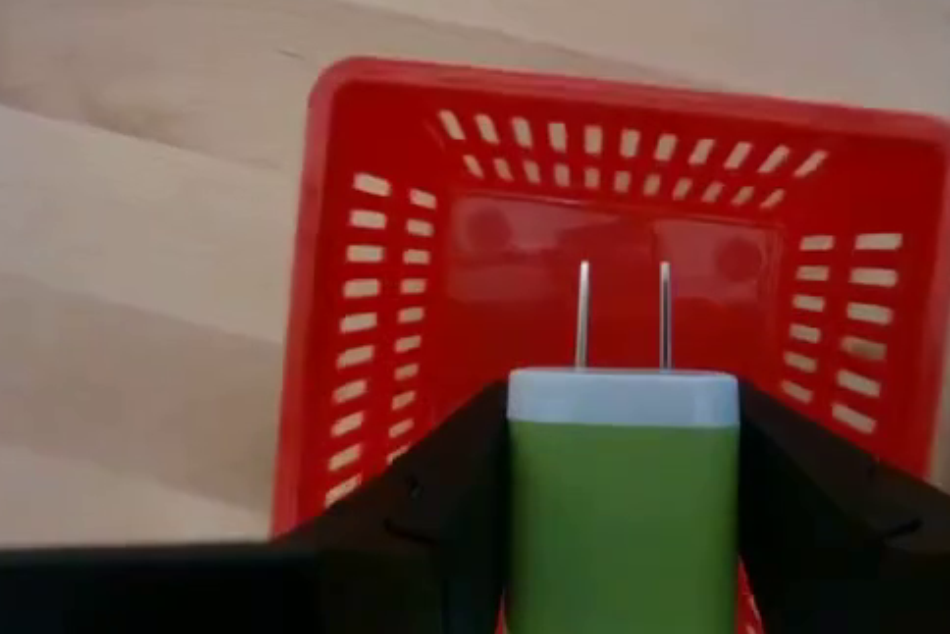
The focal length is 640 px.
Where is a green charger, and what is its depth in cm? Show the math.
Position in the image: (621, 511)
Edges: (513, 460), (737, 460)
Size in the image = 737 - 513 = 224 px
Actual size ≈ 3.0 cm
Depth = focal length · actual size / size in the image = 640 · 3.0 / 224 = 8.6 cm
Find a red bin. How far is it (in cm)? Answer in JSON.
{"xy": [389, 246], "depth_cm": 14.4}
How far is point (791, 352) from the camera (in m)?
0.157
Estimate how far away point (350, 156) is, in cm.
12.4
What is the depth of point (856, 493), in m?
0.067
